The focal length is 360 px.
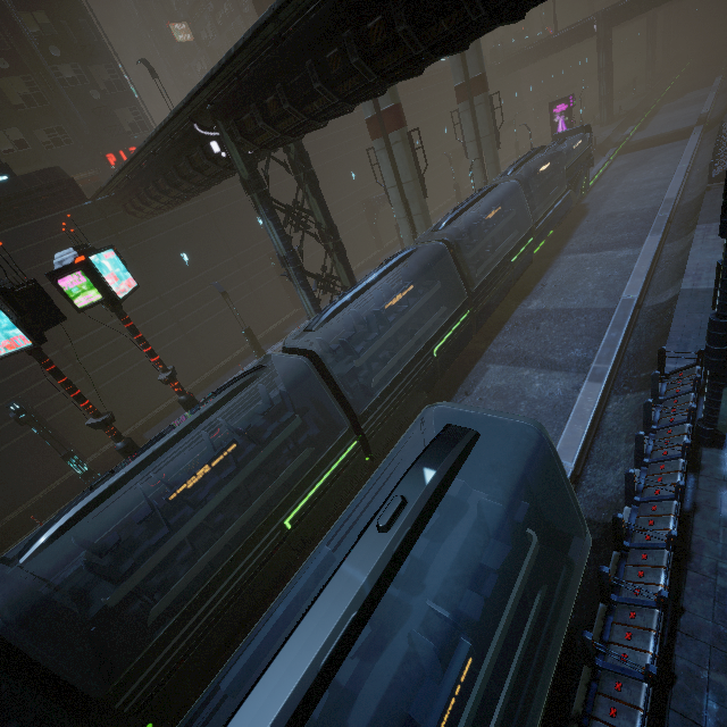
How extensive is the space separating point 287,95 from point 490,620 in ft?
42.8

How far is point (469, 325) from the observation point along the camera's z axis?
16.6 meters

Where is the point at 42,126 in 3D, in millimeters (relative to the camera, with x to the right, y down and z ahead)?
(-23657, -17460, 26797)

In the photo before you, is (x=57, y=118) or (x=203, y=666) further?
(x=57, y=118)

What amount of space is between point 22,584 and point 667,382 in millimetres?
16405

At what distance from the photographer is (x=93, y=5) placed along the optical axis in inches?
2504

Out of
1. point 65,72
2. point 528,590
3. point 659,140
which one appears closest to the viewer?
point 528,590

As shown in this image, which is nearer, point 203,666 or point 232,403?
point 203,666

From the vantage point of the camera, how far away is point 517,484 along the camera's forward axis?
652 cm

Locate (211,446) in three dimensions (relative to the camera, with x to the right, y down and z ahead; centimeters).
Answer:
(-422, 232, 1012)

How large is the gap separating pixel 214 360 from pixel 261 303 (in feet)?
19.0

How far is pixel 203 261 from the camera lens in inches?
992

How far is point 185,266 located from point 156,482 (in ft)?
53.8

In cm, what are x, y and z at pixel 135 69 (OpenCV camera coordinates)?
(-4315, -5564, 6888)

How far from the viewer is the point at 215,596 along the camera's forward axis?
8680 millimetres

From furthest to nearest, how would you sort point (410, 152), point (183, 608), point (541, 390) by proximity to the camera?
1. point (410, 152)
2. point (541, 390)
3. point (183, 608)

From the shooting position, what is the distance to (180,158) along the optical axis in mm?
14961

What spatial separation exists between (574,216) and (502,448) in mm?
29294

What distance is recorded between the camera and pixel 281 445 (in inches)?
503

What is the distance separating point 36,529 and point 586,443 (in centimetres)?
2348

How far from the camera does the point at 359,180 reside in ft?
115

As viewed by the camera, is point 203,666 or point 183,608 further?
point 203,666

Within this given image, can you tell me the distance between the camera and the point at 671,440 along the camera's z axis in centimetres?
895
